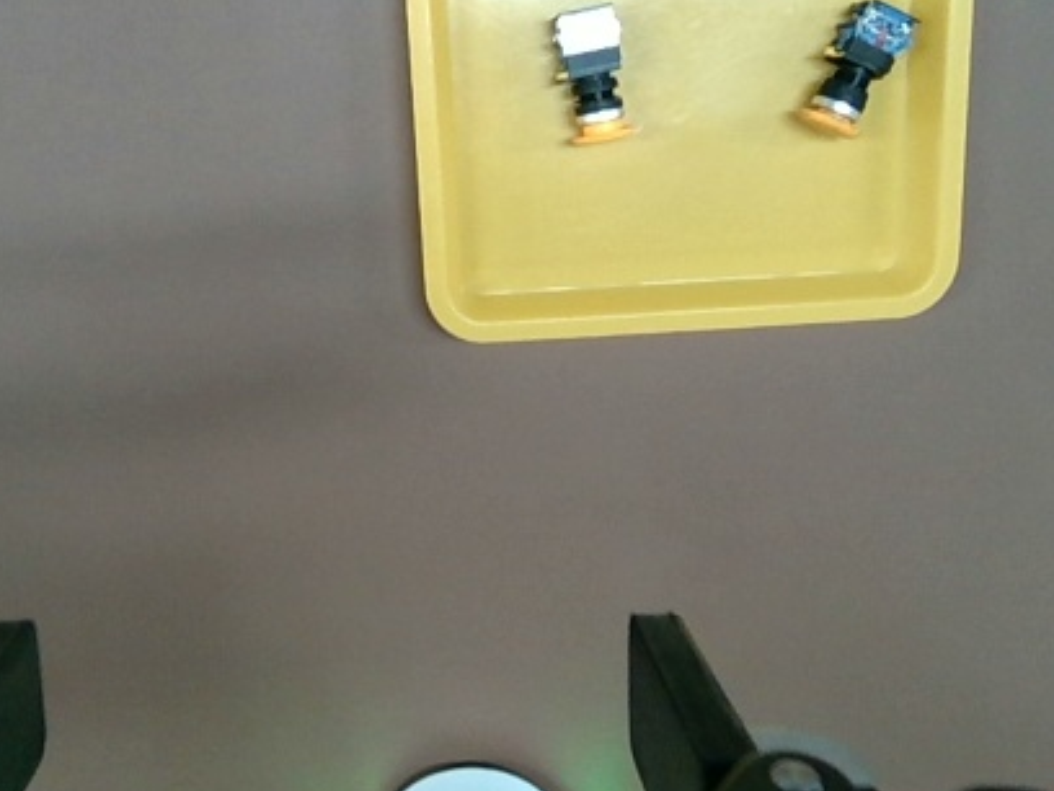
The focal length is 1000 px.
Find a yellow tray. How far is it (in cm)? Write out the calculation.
Location: (706, 215)
Opposite edges: (415, 128), (969, 93)
Size in the image = sqrt((969 - 415)^2 + (128 - 93)^2) = 555 px
True size ≈ 33.3 cm
Distance from the camera = focal length * true size / size in the image = 1000 * 33.3 / 555 = 60.0 cm
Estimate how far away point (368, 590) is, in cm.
70.4
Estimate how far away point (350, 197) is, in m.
0.643
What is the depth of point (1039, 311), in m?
0.649
